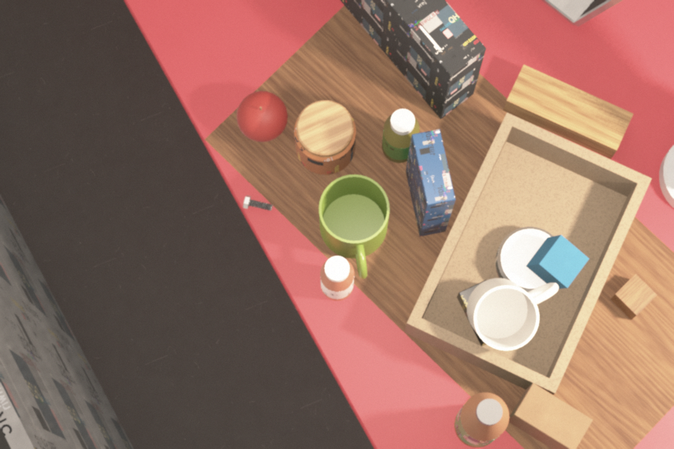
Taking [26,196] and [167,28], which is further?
[26,196]

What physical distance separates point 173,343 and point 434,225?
0.821 metres

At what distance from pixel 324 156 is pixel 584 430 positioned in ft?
1.525

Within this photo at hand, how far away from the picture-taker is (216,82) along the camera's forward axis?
205.0 centimetres

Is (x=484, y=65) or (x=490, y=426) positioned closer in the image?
(x=490, y=426)

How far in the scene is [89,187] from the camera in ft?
8.853

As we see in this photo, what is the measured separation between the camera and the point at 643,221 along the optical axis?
200.9 centimetres

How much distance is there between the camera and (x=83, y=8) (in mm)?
2771

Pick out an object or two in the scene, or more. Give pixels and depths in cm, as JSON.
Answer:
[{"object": "bolt", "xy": [256, 203], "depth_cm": 200.1}, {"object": "box", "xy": [430, 182], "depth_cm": 183.6}]

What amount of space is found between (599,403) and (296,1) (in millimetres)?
664

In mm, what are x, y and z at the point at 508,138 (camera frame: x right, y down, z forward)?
(224, -112, 2012)

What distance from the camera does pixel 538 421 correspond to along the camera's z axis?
186.9 centimetres

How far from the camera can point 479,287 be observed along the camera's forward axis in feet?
6.275

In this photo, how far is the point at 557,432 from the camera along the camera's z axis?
186.6 centimetres

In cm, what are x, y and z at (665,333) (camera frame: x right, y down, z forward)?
(42.0, 14.0, 197.6)

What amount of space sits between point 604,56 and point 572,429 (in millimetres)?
514

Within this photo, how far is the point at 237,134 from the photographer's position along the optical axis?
203.4cm

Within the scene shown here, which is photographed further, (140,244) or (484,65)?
(140,244)
